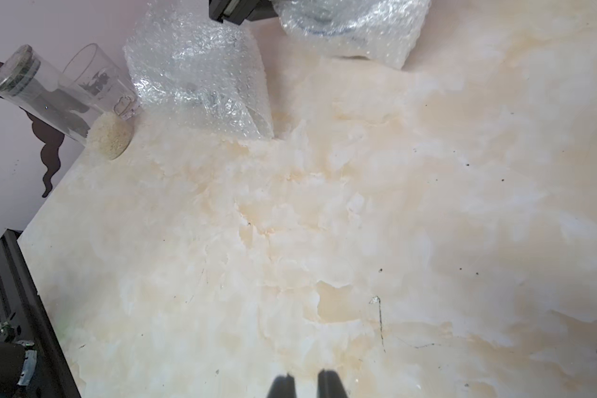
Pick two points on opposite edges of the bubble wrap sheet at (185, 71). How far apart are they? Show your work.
Actual span ≈ 14.2 cm
Edge pixels: (132, 79), (262, 60)
Apparent span = √((262 − 132)² + (79 − 60)²) = 131 px
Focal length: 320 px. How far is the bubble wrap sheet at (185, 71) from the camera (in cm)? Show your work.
Depth = focal length × actual span / apparent span = 320 × 14.2 / 131 = 34.7 cm
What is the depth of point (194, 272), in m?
0.33
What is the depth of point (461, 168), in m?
0.25
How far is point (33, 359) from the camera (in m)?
0.38
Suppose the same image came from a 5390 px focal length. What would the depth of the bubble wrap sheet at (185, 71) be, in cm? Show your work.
Depth = focal length × actual span / apparent span = 5390 × 14.2 / 131 = 584.3 cm
